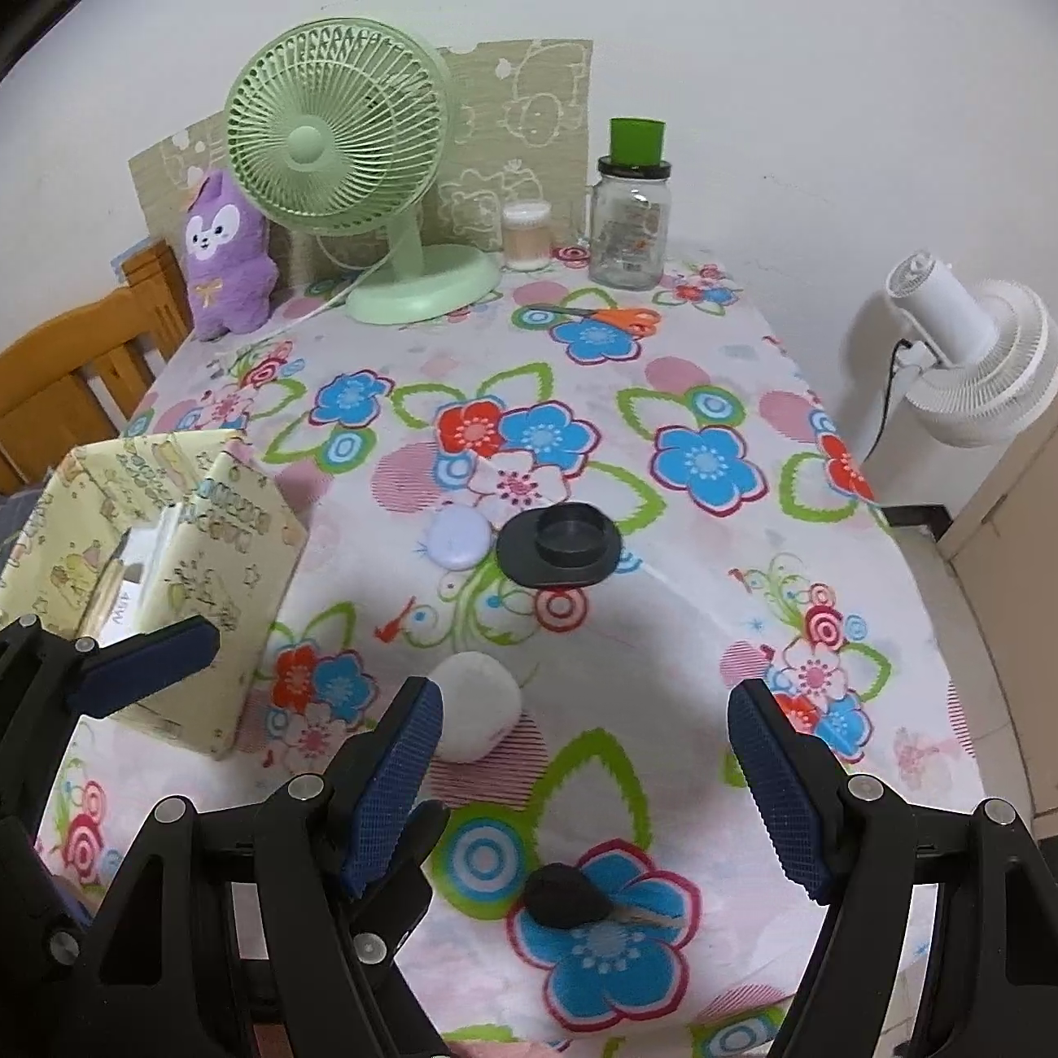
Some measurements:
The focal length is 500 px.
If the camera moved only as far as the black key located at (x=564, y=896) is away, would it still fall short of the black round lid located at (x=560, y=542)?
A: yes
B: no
A: yes
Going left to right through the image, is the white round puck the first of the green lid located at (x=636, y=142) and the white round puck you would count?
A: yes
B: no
A: yes
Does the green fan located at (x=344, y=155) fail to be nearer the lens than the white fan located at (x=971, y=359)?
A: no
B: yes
A: no
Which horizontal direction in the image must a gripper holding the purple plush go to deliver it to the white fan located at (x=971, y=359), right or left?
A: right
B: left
A: right
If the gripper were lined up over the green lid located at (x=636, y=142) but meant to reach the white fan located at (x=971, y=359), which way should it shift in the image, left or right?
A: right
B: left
A: right
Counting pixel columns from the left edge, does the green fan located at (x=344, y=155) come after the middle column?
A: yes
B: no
B: no
